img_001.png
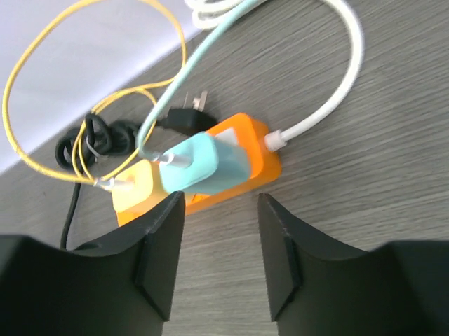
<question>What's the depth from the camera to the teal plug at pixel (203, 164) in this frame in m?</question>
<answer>Roughly 0.153 metres from the viewpoint.</answer>
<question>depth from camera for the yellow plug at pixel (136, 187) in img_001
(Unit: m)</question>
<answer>Looks like 0.179 metres.</answer>
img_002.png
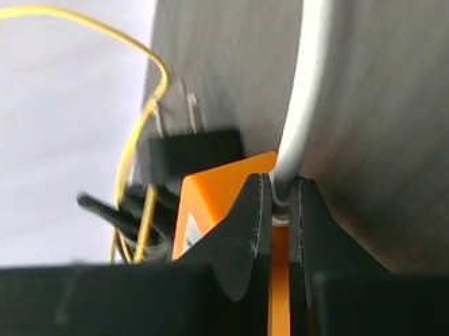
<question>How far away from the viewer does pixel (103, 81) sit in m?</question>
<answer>0.328 metres, roughly.</answer>
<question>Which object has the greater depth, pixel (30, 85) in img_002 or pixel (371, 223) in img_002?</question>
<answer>Pixel (30, 85) in img_002, by depth.</answer>
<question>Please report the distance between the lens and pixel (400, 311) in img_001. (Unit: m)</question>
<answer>It's roughly 0.035 metres from the lens.</answer>
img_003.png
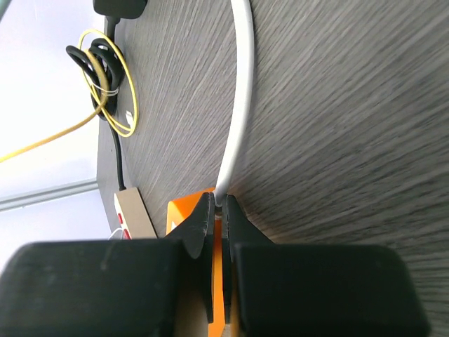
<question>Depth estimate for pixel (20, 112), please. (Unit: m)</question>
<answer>I'd say 0.442 metres.</answer>
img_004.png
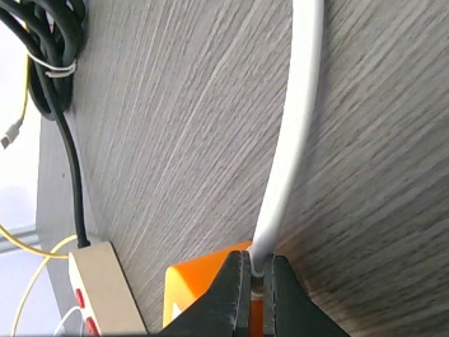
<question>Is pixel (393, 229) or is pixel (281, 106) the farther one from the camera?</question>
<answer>The more distant is pixel (281, 106).</answer>
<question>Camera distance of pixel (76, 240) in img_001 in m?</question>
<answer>Its depth is about 0.346 metres.</answer>
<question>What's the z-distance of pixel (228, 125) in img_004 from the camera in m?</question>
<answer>Somewhere near 0.176 metres.</answer>
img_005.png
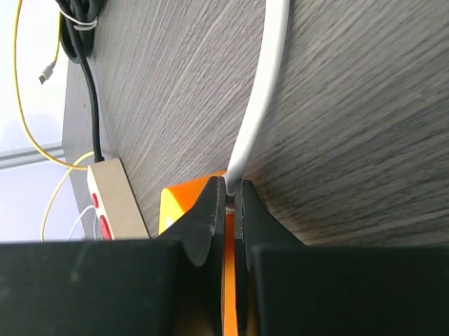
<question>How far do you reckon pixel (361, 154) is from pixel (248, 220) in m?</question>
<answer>Around 0.038 metres, point to point.</answer>
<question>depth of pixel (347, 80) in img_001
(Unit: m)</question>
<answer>I'd estimate 0.183 metres.</answer>
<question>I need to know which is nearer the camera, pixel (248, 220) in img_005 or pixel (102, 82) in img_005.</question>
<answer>Should be pixel (248, 220) in img_005.</answer>
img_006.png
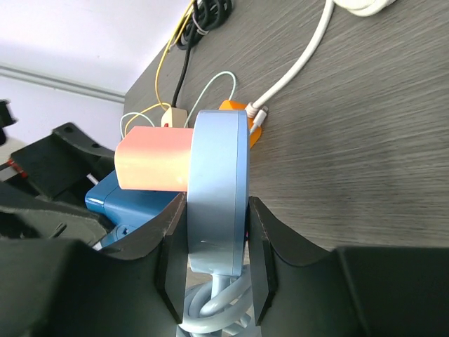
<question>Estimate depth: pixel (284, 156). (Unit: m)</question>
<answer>Around 0.260 metres.</answer>
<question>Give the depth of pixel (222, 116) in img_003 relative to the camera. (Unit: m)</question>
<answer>0.153 metres.</answer>
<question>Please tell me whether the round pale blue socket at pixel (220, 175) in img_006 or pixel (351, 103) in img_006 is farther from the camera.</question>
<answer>Pixel (351, 103) in img_006 is more distant.</answer>
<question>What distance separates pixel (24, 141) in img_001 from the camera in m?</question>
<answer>Pixel (24, 141) in img_001 sits about 0.436 metres away.</answer>
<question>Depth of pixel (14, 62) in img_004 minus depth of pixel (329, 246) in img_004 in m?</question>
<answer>Pixel (14, 62) in img_004 is farther by 0.336 metres.</answer>
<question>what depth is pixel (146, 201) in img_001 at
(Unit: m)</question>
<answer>Roughly 0.176 metres.</answer>
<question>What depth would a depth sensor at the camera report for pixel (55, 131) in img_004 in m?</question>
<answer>That's 0.486 metres.</answer>
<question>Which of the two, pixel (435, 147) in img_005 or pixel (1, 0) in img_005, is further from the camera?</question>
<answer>I think pixel (1, 0) in img_005.</answer>
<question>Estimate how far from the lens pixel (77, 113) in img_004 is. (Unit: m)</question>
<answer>Pixel (77, 113) in img_004 sits about 0.384 metres away.</answer>
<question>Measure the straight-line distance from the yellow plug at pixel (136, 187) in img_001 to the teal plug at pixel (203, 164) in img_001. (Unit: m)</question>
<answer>Close to 0.055 metres.</answer>
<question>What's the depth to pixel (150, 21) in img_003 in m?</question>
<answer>Close to 0.211 metres.</answer>
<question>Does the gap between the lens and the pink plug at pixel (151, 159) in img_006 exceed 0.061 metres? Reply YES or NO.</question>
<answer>YES</answer>
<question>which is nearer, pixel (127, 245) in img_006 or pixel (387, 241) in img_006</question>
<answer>Pixel (127, 245) in img_006, by the look of it.</answer>
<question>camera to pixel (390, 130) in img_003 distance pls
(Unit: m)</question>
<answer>Maybe 0.079 metres.</answer>
